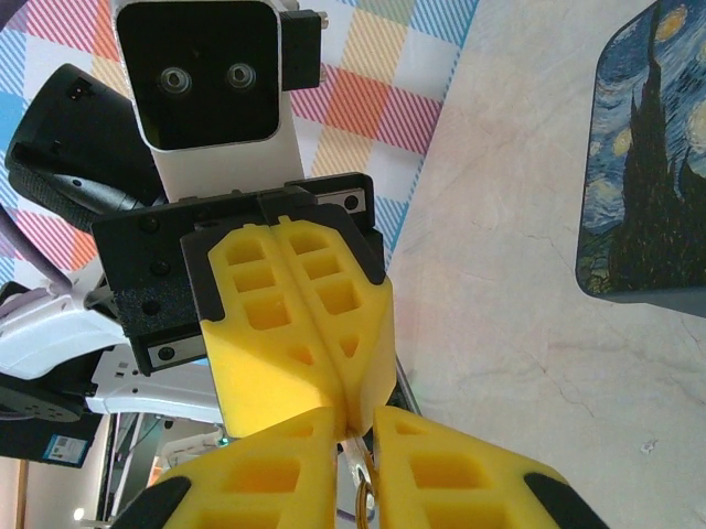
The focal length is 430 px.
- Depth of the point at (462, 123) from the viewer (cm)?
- 55.7cm
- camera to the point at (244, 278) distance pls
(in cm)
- 11.7cm
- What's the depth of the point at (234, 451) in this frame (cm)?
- 7.1cm
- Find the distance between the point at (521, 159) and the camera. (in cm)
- 40.2cm
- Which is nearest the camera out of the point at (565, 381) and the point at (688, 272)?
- the point at (688, 272)
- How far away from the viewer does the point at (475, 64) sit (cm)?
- 56.4cm
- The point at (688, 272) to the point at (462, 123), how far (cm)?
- 45.5cm
